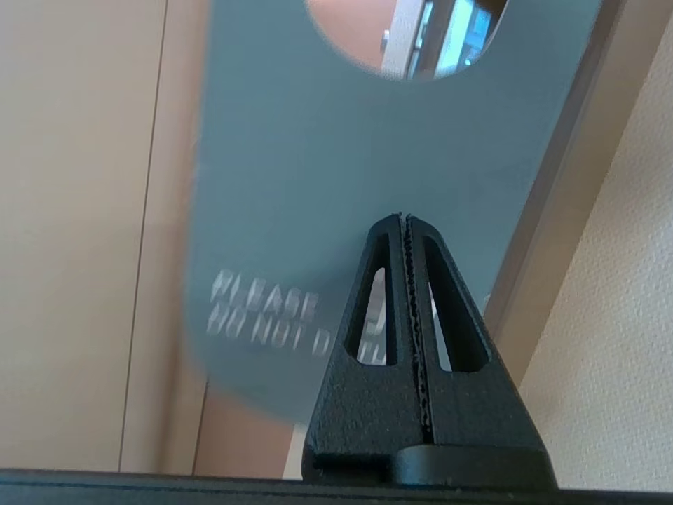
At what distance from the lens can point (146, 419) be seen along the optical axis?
1.810ft

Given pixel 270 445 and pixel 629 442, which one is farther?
pixel 270 445

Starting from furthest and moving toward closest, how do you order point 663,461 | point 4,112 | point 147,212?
point 147,212, point 4,112, point 663,461

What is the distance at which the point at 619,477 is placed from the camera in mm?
135

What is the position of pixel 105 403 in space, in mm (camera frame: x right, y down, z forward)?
(-256, 168, 508)

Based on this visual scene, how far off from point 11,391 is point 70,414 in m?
0.064

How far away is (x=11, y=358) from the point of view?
44.0cm

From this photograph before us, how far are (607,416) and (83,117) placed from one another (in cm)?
43.5

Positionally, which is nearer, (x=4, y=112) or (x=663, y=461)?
(x=663, y=461)

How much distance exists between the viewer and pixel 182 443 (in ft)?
2.112

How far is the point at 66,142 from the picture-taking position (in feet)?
1.306

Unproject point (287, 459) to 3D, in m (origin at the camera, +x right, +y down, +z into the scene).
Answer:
(-0.048, 0.205, 0.447)

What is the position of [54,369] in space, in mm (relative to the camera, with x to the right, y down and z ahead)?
(-285, 118, 465)

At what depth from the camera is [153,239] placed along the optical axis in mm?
470

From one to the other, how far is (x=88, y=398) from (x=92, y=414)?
23mm

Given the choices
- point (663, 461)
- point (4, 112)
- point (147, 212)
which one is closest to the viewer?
point (663, 461)

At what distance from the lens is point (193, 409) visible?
2.107 ft

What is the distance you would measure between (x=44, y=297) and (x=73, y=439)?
178mm

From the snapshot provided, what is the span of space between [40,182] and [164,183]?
0.336ft

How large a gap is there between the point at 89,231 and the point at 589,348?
43.1cm

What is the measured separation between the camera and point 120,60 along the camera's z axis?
395 mm

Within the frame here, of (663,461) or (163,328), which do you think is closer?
(663,461)

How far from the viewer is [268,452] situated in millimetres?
482
